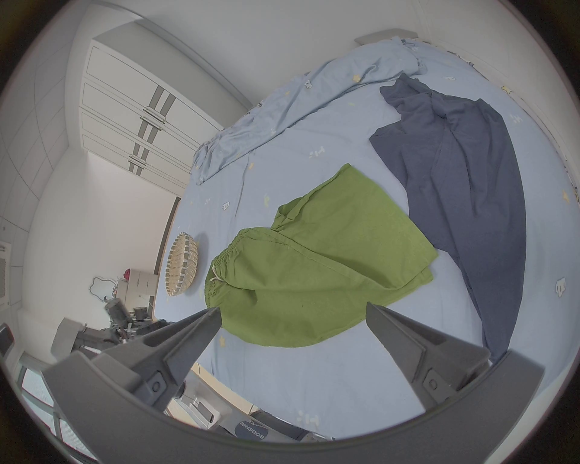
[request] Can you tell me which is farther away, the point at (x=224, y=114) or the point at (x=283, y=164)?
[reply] In terms of distance to the camera, between the point at (x=224, y=114) and the point at (x=283, y=164) the larger belongs to the point at (x=224, y=114).
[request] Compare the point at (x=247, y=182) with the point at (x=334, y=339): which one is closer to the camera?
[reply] Between the point at (x=247, y=182) and the point at (x=334, y=339), the one more in the foreground is the point at (x=334, y=339).
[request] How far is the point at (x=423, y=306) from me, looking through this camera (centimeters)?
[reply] The estimated depth of the point at (x=423, y=306) from the camera is 17.6 cm.
